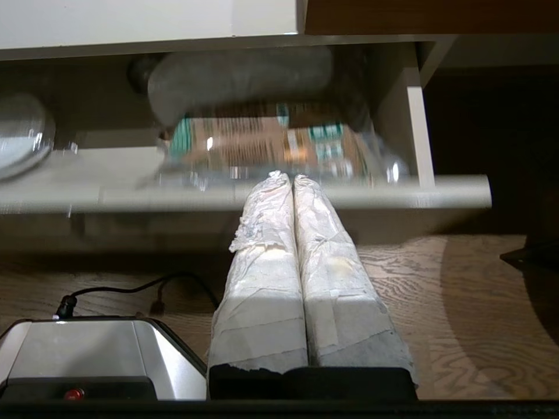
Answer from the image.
Looking at this photo, would you say the point at column 141, row 386 is nearer to the camera than the point at column 85, row 302? Write 1 for yes and 0 for no.
1
Quick check: how far is the point at column 159, row 291 from the point at column 141, row 386 (cm)? Reply in plain English.
The vector from the point at column 159, row 291 to the point at column 141, row 386 has a length of 30.5 centimeters.
Tell me the distance from the viewpoint to the point at column 159, row 291. Report lengths in cm. Reply in plain English.
The point at column 159, row 291 is at a depth of 87.7 centimeters.
Which is closest to the camera between the point at column 218, row 144 and the point at column 78, row 331? Reply in plain English.
Between the point at column 218, row 144 and the point at column 78, row 331, the one closer to the camera is the point at column 218, row 144.
Which is farther away in this picture, the point at column 198, row 273 or the point at column 16, row 134? Reply in plain English.
Looking at the point at column 198, row 273 and the point at column 16, row 134, the one further back is the point at column 198, row 273.
In three-dimensional space, how far apart are the point at column 218, row 144 and the point at column 198, row 273 (cm)? Reply in plain English.
The straight-line distance between the point at column 218, row 144 and the point at column 198, row 273 is 47.1 centimeters.
How far apart are the point at column 85, row 302 and the point at column 78, row 331 in real space, point to point (cm)? Reply in plain English.
The direct distance between the point at column 85, row 302 and the point at column 78, row 331 works out to 28.1 centimeters.
